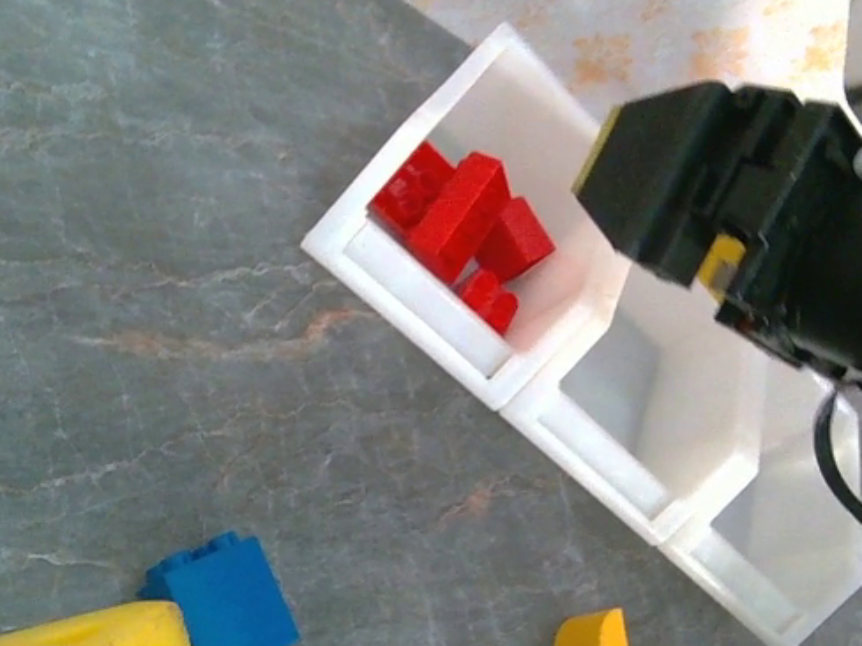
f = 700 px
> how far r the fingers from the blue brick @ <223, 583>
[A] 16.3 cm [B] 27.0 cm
A
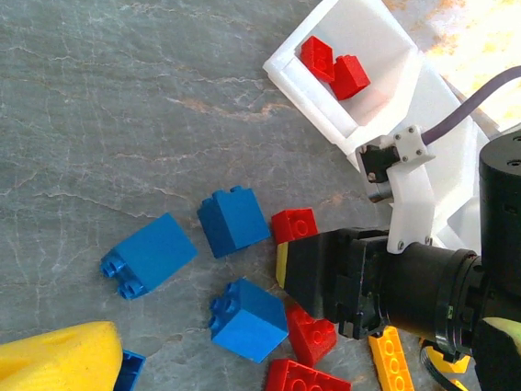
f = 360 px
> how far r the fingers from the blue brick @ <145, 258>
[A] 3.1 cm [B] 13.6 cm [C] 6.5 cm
B
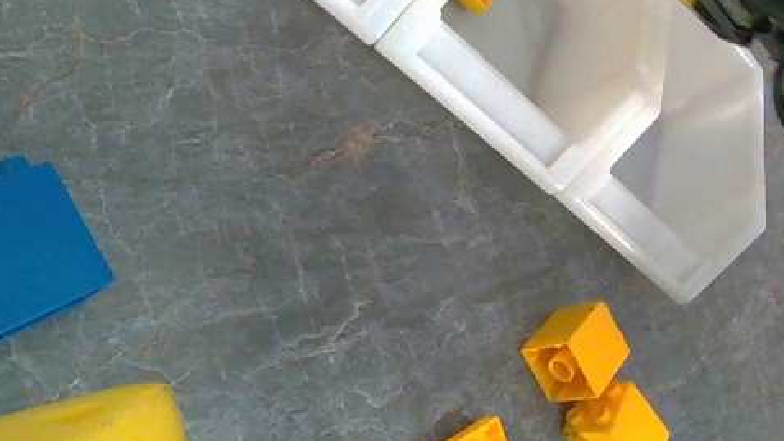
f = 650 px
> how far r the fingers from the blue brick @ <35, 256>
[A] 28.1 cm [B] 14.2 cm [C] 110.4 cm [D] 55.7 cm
B
